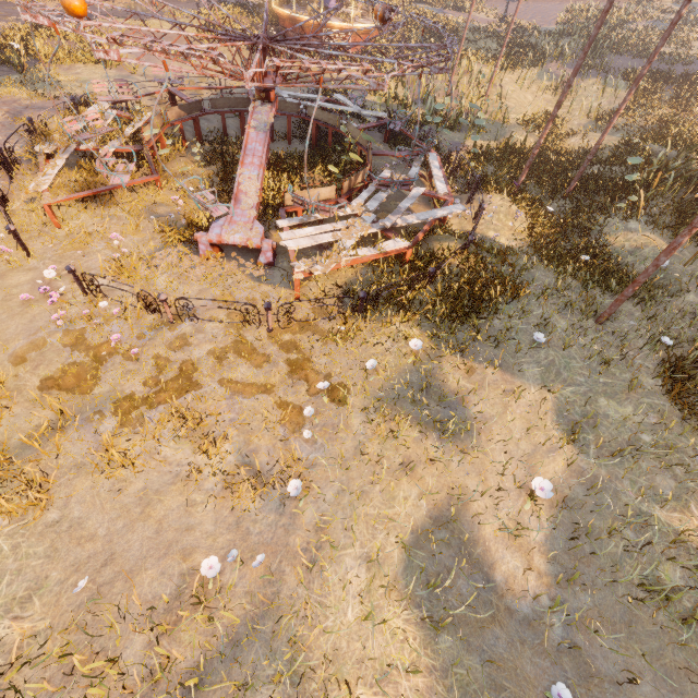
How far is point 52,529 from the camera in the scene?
4.75 metres

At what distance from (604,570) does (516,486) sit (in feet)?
4.82

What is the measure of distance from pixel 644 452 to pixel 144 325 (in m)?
9.61

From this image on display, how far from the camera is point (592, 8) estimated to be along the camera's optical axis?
98.1 feet

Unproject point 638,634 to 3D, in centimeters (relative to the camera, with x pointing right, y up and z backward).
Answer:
(385, -380, -464)

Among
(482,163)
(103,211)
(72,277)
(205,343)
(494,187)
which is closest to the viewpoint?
(205,343)

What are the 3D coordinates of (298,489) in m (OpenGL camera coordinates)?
(-0.76, -2.09, -5.21)

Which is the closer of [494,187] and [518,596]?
[518,596]

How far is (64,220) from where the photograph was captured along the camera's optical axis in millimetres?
8508

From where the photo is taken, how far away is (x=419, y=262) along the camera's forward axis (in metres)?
8.70

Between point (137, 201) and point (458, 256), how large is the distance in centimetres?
876

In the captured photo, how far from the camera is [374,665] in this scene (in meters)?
4.09

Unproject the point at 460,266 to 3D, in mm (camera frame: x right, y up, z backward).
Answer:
(2933, 2160, -9156)

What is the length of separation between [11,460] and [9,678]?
2.92 meters

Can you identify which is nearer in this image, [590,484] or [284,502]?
[284,502]

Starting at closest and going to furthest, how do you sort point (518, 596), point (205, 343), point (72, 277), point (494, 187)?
point (518, 596) → point (205, 343) → point (72, 277) → point (494, 187)

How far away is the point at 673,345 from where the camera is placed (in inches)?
292

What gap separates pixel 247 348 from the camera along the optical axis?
23.1 ft

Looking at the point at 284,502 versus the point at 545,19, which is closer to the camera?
the point at 284,502

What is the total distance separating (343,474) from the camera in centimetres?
533

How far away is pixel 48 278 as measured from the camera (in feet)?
24.3

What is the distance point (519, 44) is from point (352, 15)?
1206 cm

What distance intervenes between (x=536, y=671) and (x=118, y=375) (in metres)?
7.69
